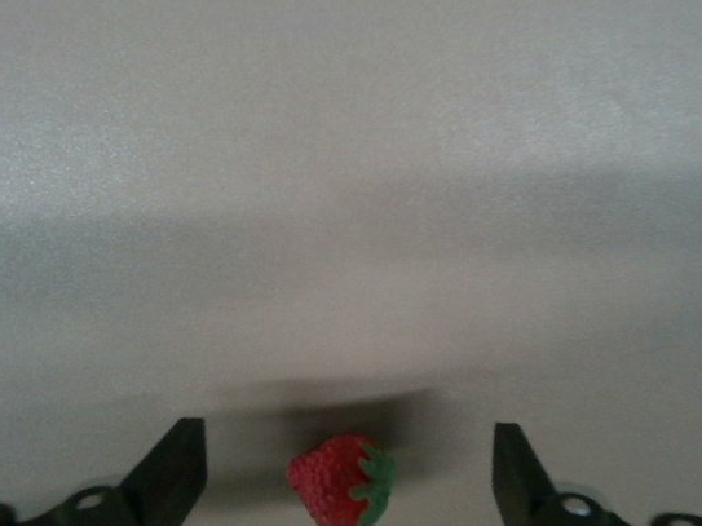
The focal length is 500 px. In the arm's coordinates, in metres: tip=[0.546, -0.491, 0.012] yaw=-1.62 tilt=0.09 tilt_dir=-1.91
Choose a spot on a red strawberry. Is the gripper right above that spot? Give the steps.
Red strawberry: at (341, 480)
Spot straight below the gripper: (350, 452)
Error right in the picture ≈ -0.003 m
Error up in the picture ≈ -0.005 m
Picture right, in the arm's axes = (cos(yaw), sin(yaw)) = (cos(-1.62), sin(-1.62)) = (-0.049, -0.999)
Picture up, in the arm's axes = (-sin(yaw), cos(yaw)) = (0.999, -0.049)
Move = error right × picture right + error up × picture up = -0.003 × (-0.049, -0.999) + (-0.005) × (0.999, -0.049) = (-0.005, 0.003) m
Target = tip + move = (0.546, -0.491) + (-0.005, 0.003) = (0.541, -0.488) m
Distance to move = √((-0.005)² + 0.003²) = 0.006 m
Lined up (within 0.02 m)? 0.006 < 0.02, so yes
